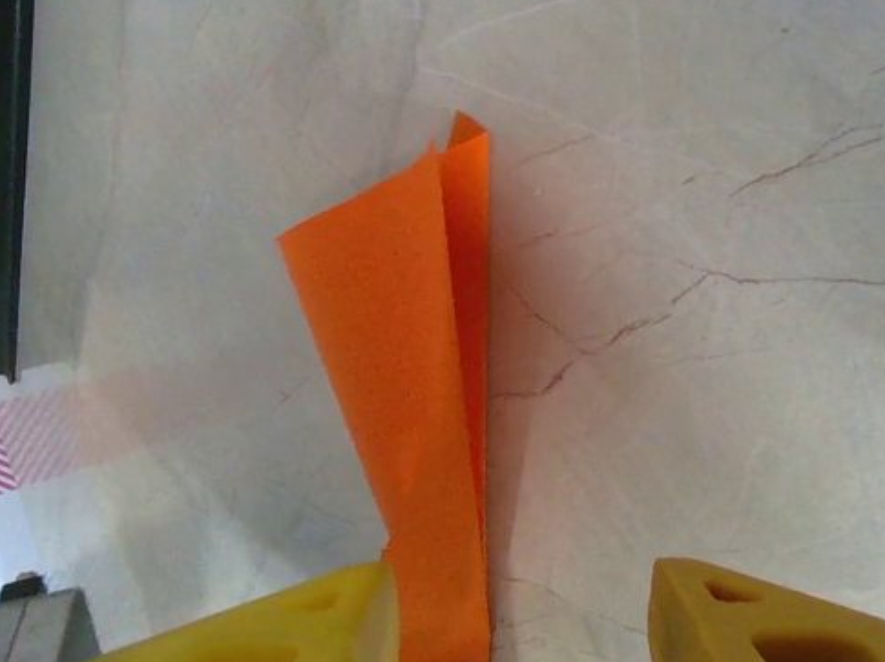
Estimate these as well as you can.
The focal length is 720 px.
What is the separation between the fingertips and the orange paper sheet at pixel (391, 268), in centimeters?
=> ~9.2 cm
